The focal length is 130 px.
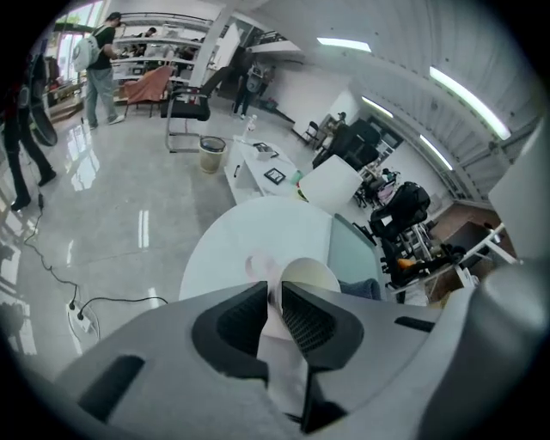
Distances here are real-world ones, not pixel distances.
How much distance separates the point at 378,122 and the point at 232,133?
4969 mm

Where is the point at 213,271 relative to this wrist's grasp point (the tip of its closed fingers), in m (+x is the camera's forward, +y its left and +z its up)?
(0.051, 0.092, -0.020)

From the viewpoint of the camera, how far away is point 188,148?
1.238m

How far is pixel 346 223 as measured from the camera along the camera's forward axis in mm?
407

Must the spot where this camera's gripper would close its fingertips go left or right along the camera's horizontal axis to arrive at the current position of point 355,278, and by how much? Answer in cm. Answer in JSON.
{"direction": "right", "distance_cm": 19.6}

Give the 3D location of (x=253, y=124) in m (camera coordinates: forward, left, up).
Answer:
(0.850, 0.157, 0.714)

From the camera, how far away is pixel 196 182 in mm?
1019

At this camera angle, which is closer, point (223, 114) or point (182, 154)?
point (182, 154)

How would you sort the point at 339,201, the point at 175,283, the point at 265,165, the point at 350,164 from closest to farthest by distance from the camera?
1. the point at 339,201
2. the point at 175,283
3. the point at 265,165
4. the point at 350,164

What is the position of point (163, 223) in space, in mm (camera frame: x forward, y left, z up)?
(699, 727, -30)

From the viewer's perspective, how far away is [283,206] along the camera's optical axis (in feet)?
1.037

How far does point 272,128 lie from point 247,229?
4.167 meters

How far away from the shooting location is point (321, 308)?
6.2 centimetres

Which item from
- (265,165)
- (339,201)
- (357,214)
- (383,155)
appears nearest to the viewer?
(339,201)

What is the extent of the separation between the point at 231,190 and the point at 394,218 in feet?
6.106

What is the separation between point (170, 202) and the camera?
801 mm

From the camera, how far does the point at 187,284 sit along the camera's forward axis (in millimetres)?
135

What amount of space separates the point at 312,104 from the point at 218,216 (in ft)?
15.935

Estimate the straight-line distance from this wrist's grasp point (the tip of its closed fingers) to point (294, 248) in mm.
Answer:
149

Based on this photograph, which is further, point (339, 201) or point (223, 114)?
point (223, 114)

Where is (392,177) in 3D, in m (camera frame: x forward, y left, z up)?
(2.135, -2.502, 0.874)

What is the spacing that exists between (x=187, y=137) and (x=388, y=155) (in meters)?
5.562

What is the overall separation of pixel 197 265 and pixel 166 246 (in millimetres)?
735

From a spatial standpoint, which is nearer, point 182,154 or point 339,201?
point 339,201

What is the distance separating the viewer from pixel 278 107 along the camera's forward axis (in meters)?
4.225

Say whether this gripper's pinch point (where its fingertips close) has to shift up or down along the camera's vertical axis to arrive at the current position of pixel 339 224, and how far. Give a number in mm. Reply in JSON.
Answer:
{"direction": "up", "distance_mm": 33}

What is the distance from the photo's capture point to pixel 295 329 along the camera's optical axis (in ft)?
0.290
